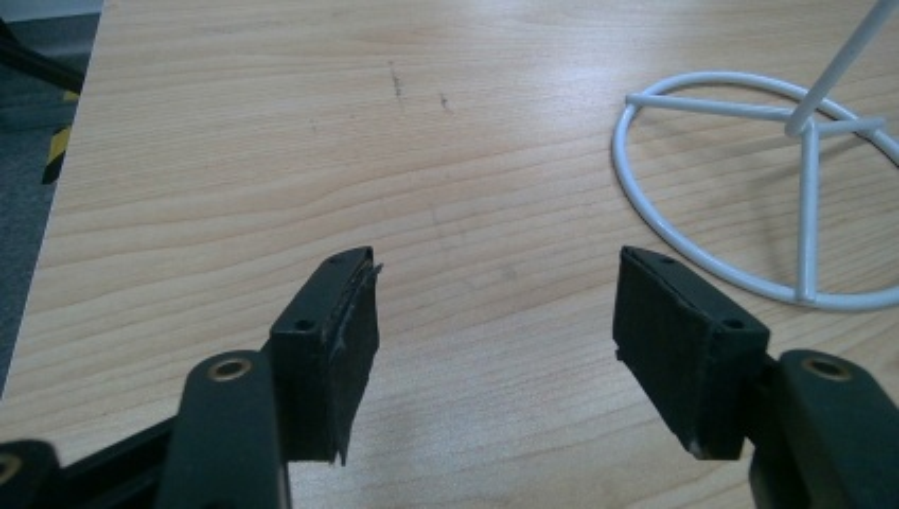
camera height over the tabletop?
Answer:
approx. 14.6 centimetres
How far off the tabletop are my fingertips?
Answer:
approx. 4.8 centimetres
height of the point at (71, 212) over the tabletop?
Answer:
approx. 0.0 centimetres
